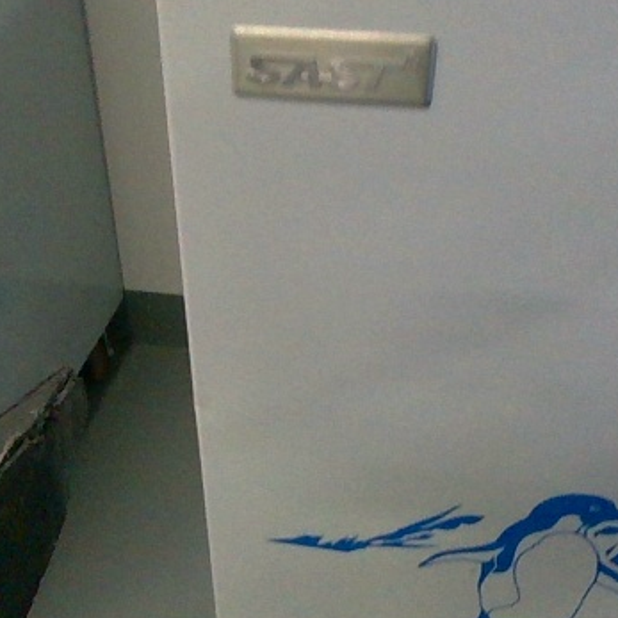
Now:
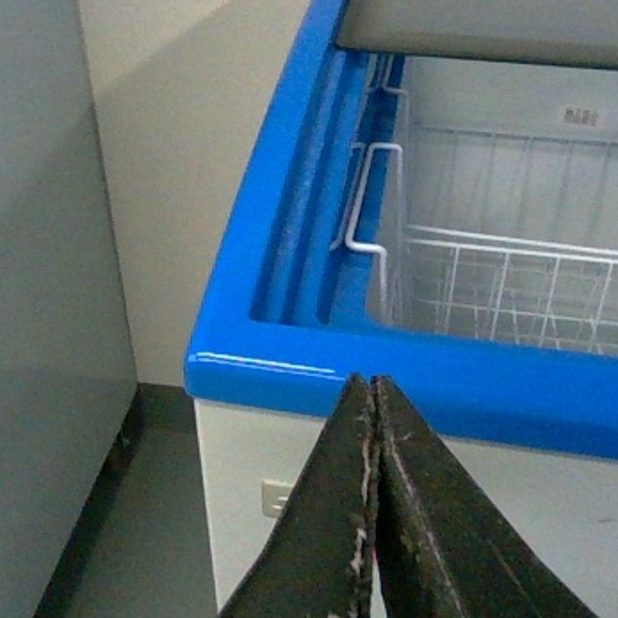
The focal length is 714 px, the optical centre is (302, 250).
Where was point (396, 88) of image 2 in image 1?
hidden
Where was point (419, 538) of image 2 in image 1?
on the gripper
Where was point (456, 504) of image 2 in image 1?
on the gripper
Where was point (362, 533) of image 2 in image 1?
on the gripper
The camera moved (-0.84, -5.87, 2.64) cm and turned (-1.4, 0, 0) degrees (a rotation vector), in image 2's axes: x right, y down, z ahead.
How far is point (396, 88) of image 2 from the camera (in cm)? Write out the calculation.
In image 1: hidden, so can't triangulate
Estimated depth ≈ 59.4 cm
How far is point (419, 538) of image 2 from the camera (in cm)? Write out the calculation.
In image 1: it moves with the camera, so can't triangulate
Estimated depth ≈ 7.1 cm
